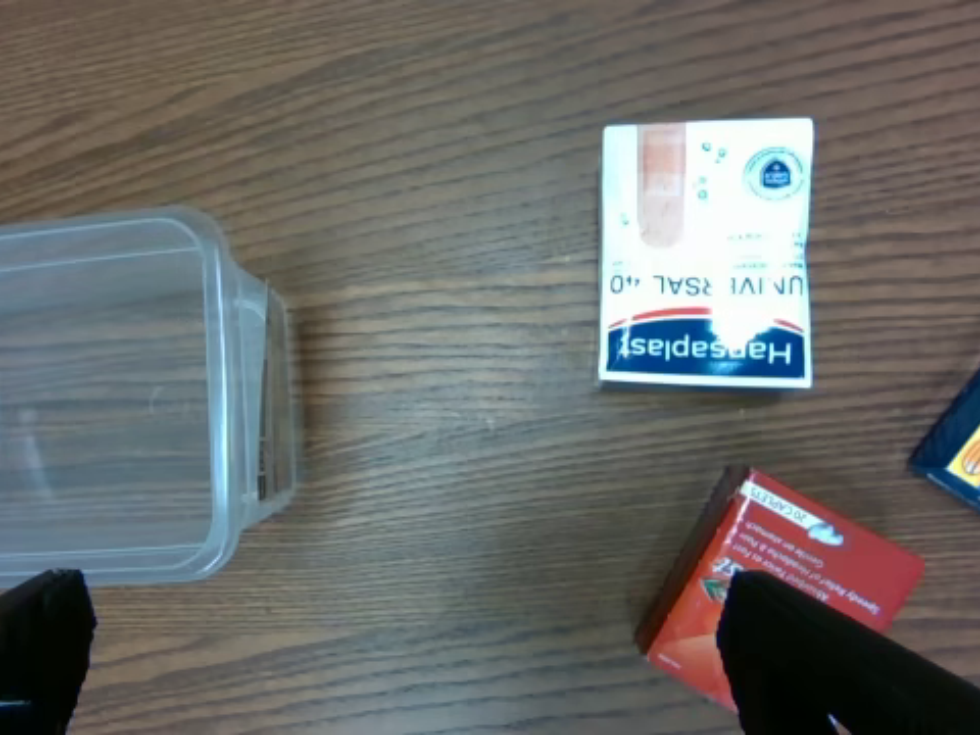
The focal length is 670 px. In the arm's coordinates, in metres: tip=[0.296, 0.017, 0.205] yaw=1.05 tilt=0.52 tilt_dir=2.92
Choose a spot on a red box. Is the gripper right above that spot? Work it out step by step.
Red box: pixel (766, 531)
Going straight down, the gripper lands at: (475, 472)
Gap right in the picture ~ 0.113 m
Gap up in the picture ~ -0.017 m
Picture right, in the arm's axes = (cos(yaw), sin(yaw)) = (cos(1.05), sin(1.05)) = (0.498, 0.867)
Picture up, in the arm's axes = (-sin(yaw), cos(yaw)) = (-0.867, 0.498)
Move = gap right * picture right + gap up * picture up = 0.113 * (0.498, 0.867) + (-0.017) * (-0.867, 0.498) = (0.071, 0.090) m
New position = tip + move = (0.296, 0.017) + (0.071, 0.090) = (0.367, 0.107) m
Distance to move = sqrt(0.071**2 + 0.090**2) = 0.115 m
Lined up (within 0.02 m)? 0.115 >= 0.02, so no
